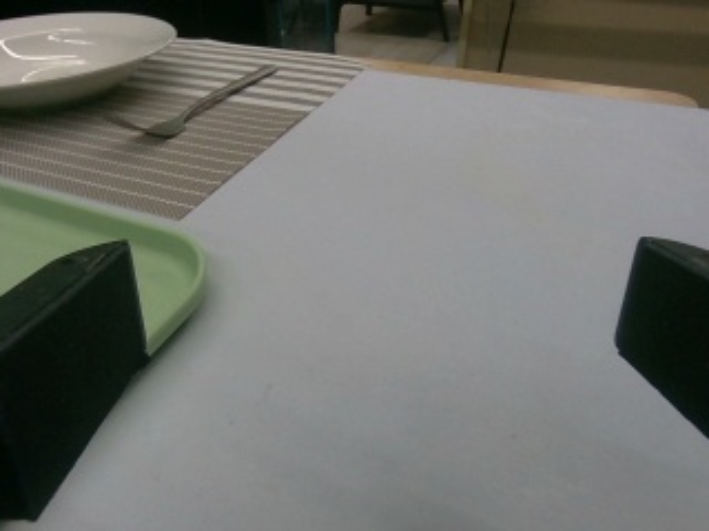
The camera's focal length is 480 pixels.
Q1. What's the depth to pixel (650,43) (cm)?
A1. 126.7 cm.

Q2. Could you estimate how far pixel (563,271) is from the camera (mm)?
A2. 210 mm.

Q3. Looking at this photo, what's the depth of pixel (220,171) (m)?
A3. 0.281 m.

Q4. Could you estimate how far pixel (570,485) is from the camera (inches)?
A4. 5.4 in.

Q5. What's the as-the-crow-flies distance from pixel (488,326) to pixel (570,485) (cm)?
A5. 6.3 cm.

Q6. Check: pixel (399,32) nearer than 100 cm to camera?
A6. No.

